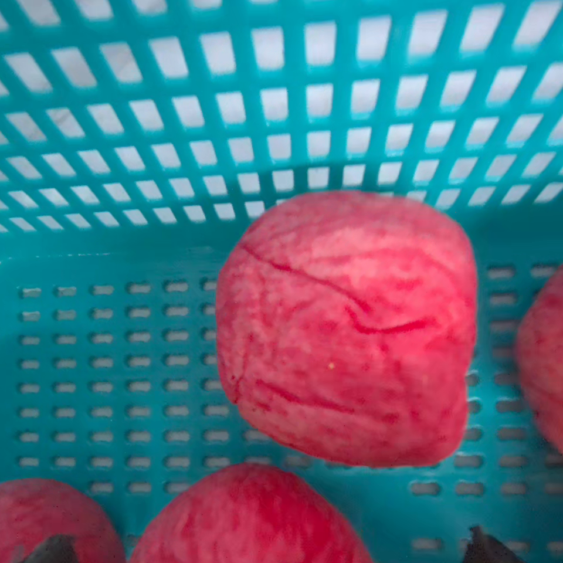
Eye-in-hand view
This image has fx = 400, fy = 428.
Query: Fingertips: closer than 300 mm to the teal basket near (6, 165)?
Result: Yes.
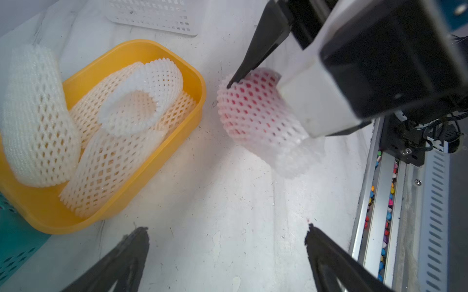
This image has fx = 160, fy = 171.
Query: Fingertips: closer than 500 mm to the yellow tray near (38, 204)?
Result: Yes.
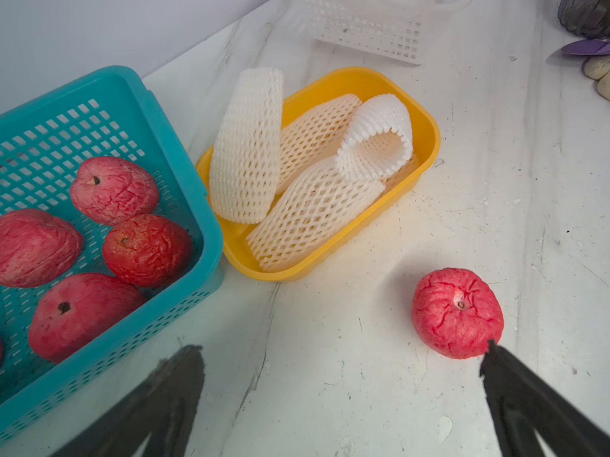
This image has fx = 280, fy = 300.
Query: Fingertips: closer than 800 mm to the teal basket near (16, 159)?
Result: Yes.
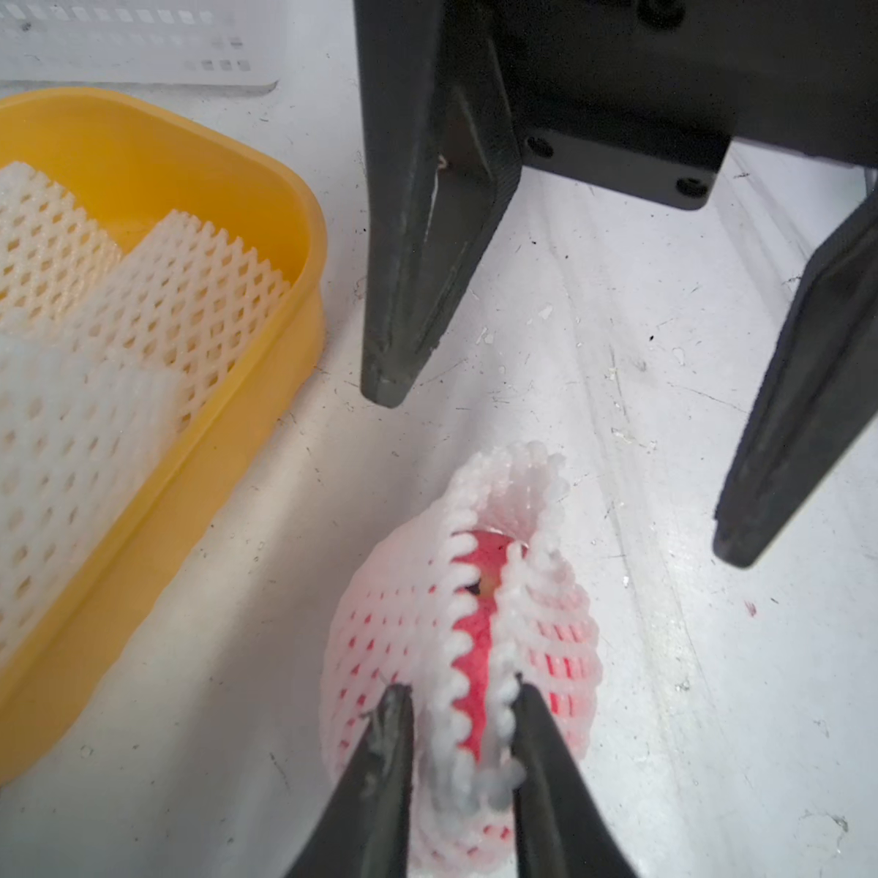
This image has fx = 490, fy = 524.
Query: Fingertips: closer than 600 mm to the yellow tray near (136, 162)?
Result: Yes.
